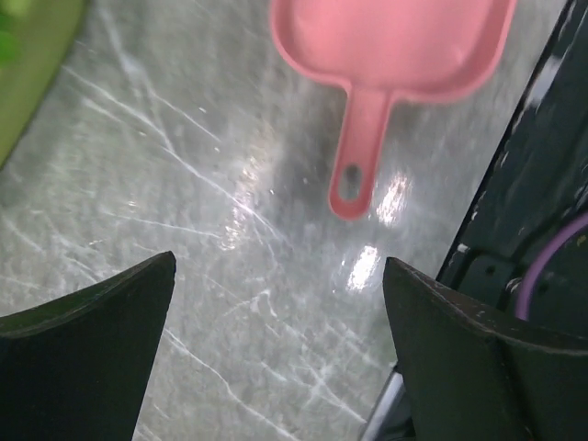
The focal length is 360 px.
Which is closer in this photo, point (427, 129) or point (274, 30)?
point (274, 30)

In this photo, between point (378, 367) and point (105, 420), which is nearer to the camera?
point (105, 420)

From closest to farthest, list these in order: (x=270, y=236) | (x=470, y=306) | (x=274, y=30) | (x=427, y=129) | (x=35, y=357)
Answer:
(x=35, y=357), (x=470, y=306), (x=274, y=30), (x=427, y=129), (x=270, y=236)

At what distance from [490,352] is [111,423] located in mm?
99

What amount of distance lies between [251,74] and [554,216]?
23.3 centimetres

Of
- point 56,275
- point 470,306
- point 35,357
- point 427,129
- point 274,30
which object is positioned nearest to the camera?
point 35,357

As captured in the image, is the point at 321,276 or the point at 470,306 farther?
the point at 321,276

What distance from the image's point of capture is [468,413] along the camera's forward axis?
0.077 meters

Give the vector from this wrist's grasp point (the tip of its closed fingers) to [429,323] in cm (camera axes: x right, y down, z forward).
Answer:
(4.3, 1.0, -5.1)

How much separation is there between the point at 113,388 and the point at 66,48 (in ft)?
0.821

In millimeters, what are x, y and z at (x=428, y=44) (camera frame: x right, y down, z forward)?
(89, -116, 233)

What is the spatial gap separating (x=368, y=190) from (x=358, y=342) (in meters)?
0.137

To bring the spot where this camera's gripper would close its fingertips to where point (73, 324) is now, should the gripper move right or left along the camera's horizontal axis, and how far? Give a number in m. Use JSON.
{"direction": "left", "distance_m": 0.045}

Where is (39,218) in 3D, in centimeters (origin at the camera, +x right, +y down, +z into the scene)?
(-20.7, -0.4, 29.1)

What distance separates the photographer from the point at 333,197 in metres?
0.219

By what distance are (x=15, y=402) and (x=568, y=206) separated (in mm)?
305

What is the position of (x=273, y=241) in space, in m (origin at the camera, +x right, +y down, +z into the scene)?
(-0.015, 0.014, 0.276)

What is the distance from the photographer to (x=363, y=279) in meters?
0.277

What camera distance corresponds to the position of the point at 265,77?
0.814 ft

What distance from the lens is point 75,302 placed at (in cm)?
9.3

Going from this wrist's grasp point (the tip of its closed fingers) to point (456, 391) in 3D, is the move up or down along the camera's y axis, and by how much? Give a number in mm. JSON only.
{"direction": "down", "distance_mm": 21}

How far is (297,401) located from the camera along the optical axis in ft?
1.016

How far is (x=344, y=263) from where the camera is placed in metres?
0.275

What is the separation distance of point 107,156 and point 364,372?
0.267 metres

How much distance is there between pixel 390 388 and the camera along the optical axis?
297 mm

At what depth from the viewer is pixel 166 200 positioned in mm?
277

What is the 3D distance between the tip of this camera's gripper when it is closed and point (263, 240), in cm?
12.9
